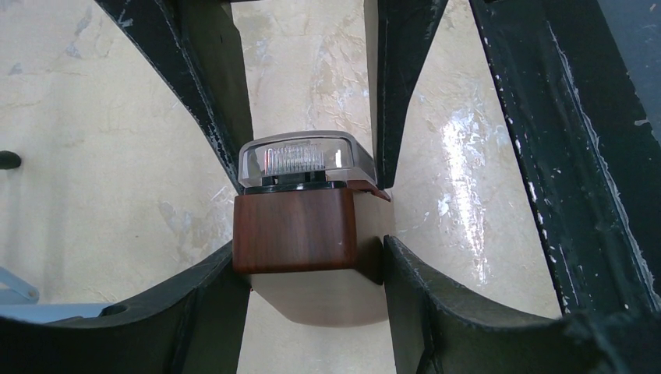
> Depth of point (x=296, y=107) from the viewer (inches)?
I'd say 13.3 inches.
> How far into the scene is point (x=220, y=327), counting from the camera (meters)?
It's 0.099 meters away.
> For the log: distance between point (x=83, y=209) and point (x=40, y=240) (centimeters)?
Roughly 4.9 centimeters in a straight line.
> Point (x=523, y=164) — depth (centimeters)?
Estimated at 29.6 centimeters.
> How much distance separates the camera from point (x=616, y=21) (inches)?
Somewhere near 12.5 inches.
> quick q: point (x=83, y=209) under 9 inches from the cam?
nope
